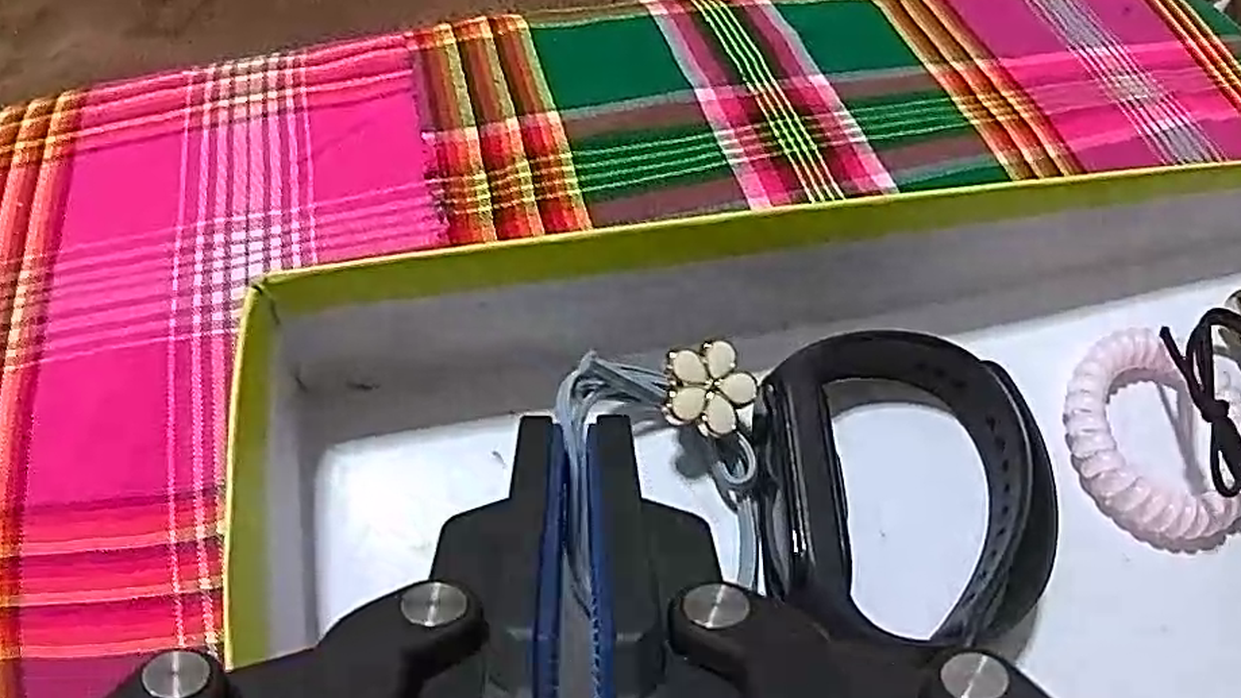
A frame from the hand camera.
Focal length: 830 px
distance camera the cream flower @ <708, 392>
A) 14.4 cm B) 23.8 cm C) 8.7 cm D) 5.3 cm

A)

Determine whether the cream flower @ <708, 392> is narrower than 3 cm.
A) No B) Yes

B)

